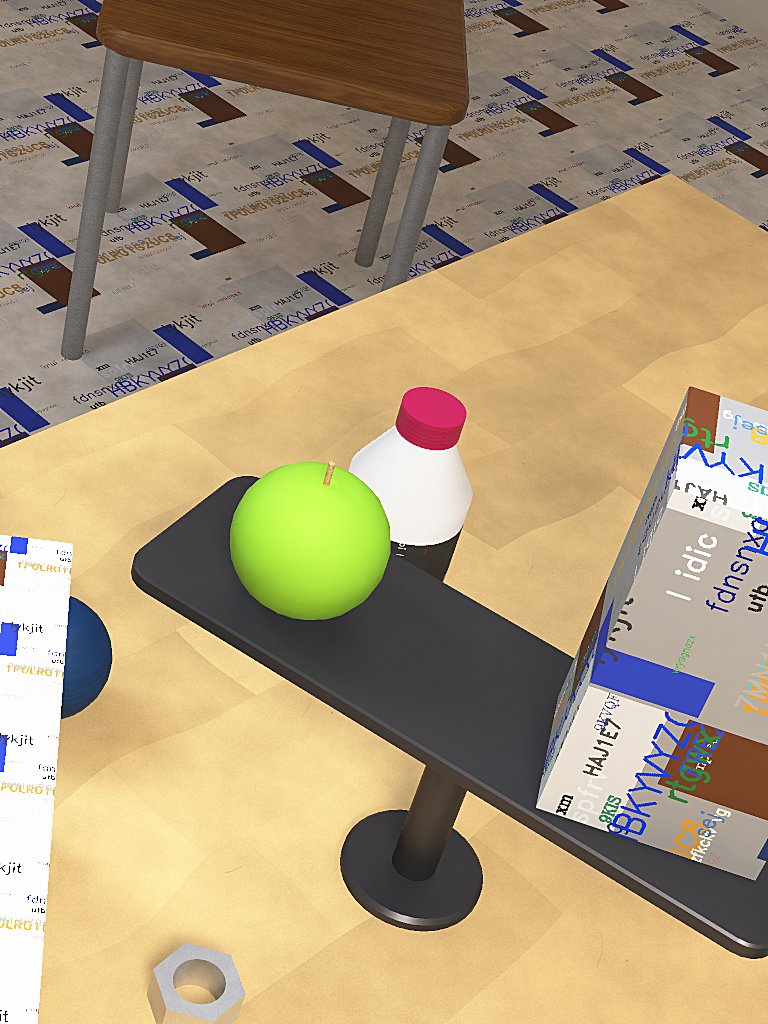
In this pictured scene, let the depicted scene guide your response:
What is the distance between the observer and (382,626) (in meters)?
0.726

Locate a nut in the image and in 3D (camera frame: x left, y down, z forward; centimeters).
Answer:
[200,974], at (7.2, 18.2, 70.9)

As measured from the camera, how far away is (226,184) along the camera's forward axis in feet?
9.025

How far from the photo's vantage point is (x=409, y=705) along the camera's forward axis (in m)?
0.695

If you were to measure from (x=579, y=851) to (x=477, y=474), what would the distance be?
388mm

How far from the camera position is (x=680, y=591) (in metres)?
0.596

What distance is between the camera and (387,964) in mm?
744

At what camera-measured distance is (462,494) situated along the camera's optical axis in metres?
0.826

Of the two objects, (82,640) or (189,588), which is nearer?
(189,588)

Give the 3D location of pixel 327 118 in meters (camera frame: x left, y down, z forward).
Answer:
(0.094, -0.656, 2.998)

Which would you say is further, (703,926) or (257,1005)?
(257,1005)

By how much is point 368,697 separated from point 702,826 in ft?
0.442

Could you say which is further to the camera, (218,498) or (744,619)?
(218,498)

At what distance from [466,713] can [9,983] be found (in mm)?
239

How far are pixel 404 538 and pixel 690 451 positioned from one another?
249 millimetres

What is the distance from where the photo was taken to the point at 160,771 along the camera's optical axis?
79.5 centimetres

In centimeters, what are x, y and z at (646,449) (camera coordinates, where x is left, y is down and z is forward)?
(-15.8, -3.8, 108.1)

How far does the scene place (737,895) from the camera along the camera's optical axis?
0.659 metres
